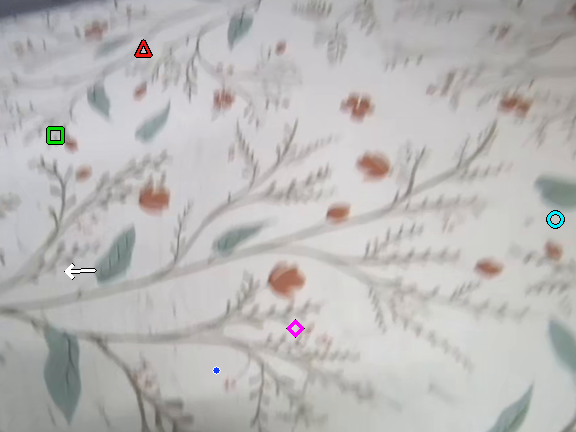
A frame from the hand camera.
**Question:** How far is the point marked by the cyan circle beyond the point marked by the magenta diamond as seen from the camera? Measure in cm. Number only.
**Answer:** 4.5

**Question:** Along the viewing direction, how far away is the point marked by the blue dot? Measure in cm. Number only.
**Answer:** 16.4

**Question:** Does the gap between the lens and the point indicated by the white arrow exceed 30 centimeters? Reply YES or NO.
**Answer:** NO

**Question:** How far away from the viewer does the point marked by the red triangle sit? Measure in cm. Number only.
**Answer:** 27.8

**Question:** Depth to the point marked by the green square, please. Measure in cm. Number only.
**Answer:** 22.9

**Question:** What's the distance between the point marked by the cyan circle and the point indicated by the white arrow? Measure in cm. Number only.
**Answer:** 20.8

